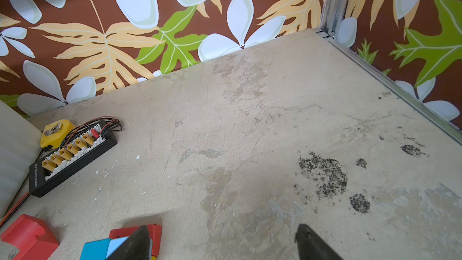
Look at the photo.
How much reach is still needed along the approach axis to get level with the black connector board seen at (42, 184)? Give it in millimetres.
Answer: 158mm
How far off is the red arch block seen at (28, 234) from whoever took this picture? Give it in millimetres.
Answer: 234mm
Determine the left-right offset of the black connector board from the fingertips. Give it in millimetres.
Answer: 283mm left
